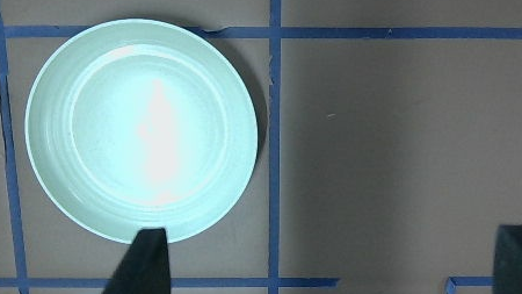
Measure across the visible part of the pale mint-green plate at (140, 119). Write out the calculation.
Real span: about 19.4 cm
Opposite edges: (26, 130), (256, 130)
Span in pixels = 256 - 26 = 230 px
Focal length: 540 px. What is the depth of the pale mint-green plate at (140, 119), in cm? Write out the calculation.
Distance from the camera = focal length * real span / span in pixels = 540 * 19.4 / 230 = 45.5 cm
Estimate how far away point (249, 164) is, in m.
0.467
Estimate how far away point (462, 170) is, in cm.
49.4
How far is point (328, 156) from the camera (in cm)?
48.9
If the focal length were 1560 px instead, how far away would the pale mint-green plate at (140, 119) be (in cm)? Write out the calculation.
Distance from the camera = focal length * real span / span in pixels = 1560 * 19.4 / 230 = 131.6 cm
